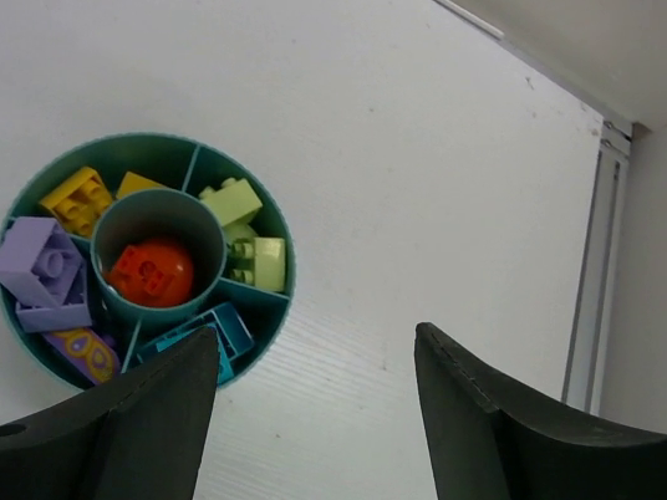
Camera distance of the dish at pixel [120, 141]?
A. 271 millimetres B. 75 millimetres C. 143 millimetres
A
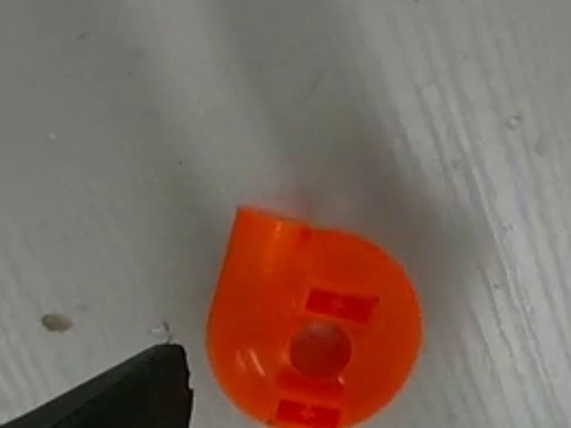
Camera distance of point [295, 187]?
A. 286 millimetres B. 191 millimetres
B
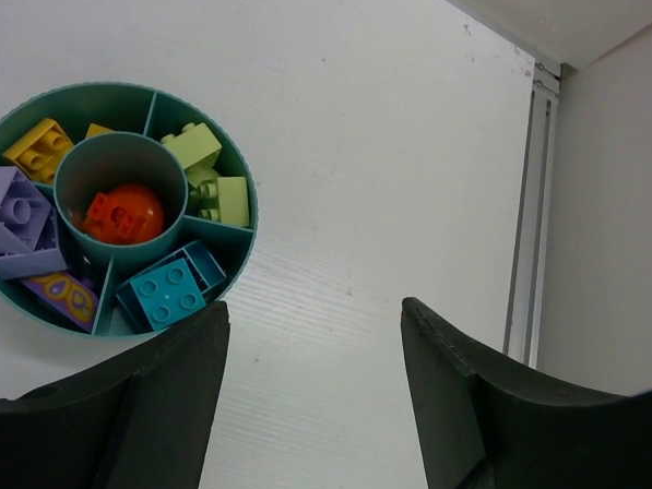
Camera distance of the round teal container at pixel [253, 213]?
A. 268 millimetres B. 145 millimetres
A
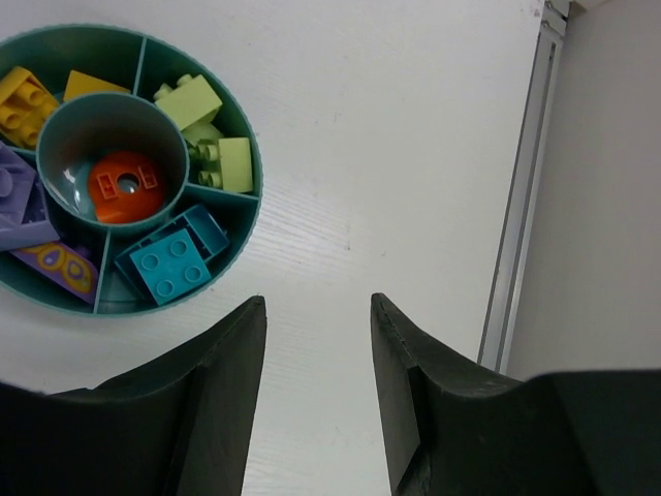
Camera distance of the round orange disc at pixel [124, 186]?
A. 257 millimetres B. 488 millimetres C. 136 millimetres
A
